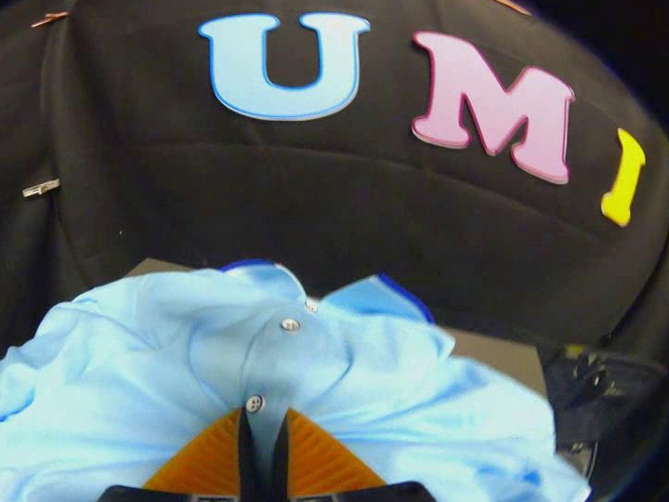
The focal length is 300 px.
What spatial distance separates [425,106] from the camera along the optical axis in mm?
533

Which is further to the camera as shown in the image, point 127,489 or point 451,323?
point 451,323

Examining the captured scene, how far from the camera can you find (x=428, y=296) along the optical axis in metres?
0.755

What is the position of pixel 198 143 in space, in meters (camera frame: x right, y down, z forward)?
(-0.282, -0.286, 0.593)

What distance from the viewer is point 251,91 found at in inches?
20.86

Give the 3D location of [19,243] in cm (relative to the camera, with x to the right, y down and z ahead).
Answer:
(-77.9, -7.2, 46.1)

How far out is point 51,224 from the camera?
0.559m

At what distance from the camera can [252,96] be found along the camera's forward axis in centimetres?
53.6

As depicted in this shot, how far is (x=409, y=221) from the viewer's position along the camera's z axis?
665 mm

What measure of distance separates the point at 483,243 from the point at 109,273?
101.8 cm

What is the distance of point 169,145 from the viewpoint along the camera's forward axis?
0.593 m

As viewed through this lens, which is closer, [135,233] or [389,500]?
[389,500]

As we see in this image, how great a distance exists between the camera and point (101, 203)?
0.645 meters

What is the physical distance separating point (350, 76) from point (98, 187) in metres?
0.696

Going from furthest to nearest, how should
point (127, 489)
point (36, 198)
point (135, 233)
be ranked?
point (135, 233), point (36, 198), point (127, 489)

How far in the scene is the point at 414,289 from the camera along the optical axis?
751 millimetres

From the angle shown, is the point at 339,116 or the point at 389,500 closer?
the point at 389,500

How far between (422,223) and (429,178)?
0.389 feet

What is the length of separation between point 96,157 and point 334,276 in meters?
0.727

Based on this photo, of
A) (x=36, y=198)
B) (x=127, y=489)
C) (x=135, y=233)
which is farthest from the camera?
(x=135, y=233)

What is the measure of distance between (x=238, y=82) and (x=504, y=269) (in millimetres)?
763

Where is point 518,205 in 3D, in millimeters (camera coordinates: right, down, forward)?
(426, -134, 600)

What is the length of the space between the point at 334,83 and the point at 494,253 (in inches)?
21.52
